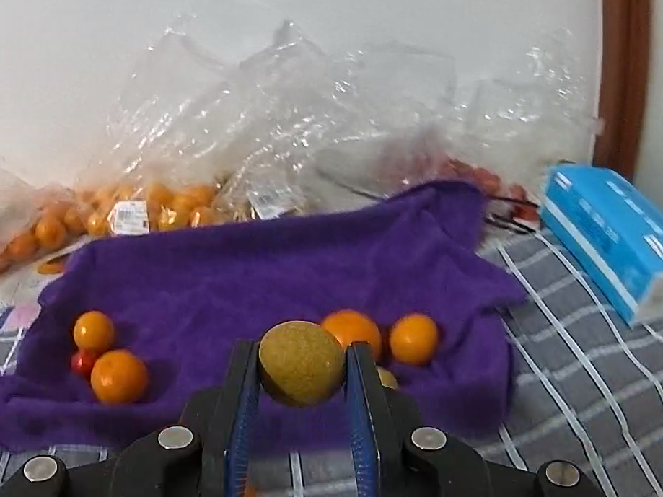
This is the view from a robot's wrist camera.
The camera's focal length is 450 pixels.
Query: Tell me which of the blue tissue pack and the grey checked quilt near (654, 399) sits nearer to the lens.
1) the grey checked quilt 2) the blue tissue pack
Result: 1
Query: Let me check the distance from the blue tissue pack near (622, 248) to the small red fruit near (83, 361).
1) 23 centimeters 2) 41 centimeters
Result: 2
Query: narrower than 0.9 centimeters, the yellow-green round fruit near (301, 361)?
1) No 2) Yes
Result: 1
